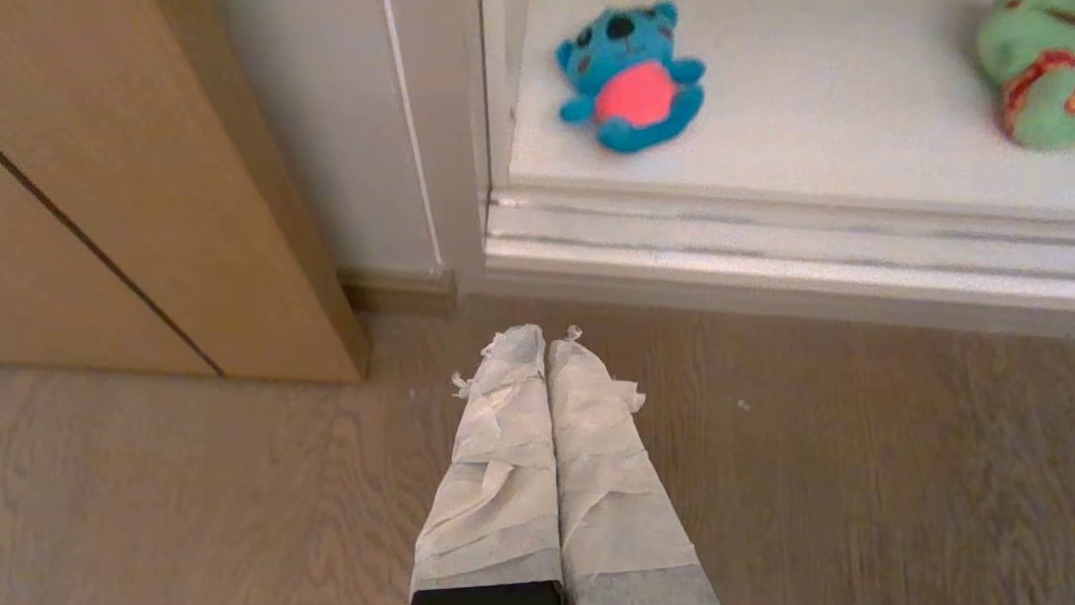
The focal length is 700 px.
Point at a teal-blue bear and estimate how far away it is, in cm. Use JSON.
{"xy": [632, 80], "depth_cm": 70.2}
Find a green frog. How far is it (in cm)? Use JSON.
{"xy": [1047, 70], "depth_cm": 67.8}
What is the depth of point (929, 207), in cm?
71.4
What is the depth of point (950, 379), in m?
0.722
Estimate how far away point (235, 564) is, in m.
0.687
